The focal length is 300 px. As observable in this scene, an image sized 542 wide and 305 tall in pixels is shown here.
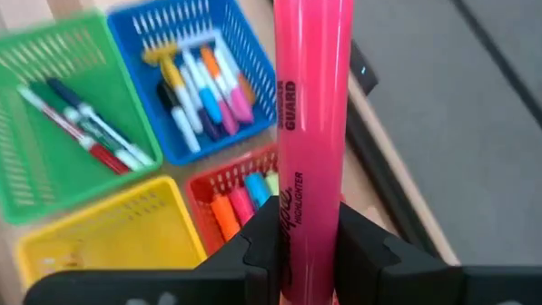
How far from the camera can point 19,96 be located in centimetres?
27.1

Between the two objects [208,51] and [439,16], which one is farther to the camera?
[439,16]

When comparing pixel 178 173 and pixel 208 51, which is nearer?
pixel 178 173

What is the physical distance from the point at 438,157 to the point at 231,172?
1.291 meters

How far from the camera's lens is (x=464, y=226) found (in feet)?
3.988

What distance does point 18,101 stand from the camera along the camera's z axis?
270 millimetres

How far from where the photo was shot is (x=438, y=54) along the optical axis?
1443 millimetres

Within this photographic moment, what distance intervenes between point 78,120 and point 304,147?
0.273m

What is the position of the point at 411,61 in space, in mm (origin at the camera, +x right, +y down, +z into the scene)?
(676, -438, 1404)

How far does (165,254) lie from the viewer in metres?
0.259

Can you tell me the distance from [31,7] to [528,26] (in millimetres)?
2151

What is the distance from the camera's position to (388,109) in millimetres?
1309

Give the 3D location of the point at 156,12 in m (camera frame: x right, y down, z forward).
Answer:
(-0.106, -0.130, 0.273)

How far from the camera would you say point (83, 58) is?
0.924 ft

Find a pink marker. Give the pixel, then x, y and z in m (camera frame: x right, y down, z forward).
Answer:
(311, 126), at (0.009, -0.006, 0.067)

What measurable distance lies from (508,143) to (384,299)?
5.624 ft

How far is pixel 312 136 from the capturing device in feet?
0.222

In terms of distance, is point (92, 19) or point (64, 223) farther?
point (92, 19)
